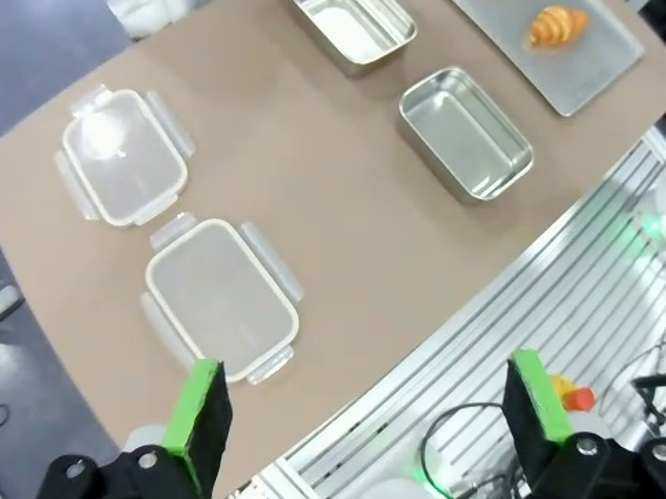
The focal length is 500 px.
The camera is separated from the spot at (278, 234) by 63.7 cm.
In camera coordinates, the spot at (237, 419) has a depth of 57.7 cm.
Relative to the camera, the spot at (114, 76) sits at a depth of 66.5 cm.
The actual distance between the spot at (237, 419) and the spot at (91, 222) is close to 31.8 cm.
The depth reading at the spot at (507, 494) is 69.0 cm.
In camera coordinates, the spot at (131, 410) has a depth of 56.6 cm.
